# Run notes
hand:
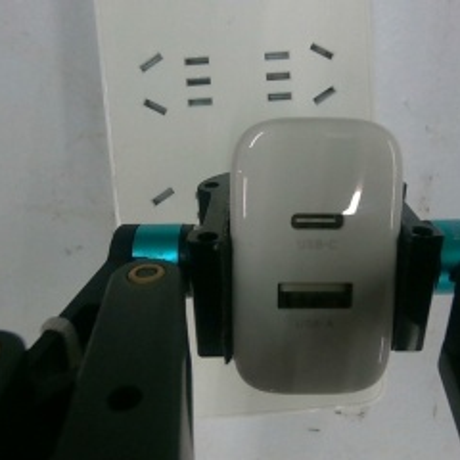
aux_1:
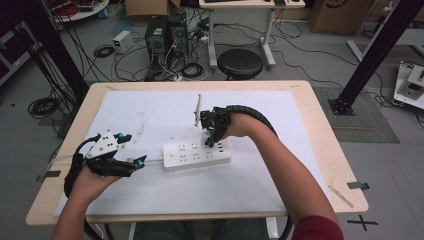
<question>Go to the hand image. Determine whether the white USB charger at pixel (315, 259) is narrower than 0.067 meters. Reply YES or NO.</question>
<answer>YES</answer>
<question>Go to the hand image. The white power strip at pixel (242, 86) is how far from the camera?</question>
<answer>0.132 meters</answer>
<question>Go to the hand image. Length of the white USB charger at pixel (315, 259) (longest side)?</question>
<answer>0.058 meters</answer>
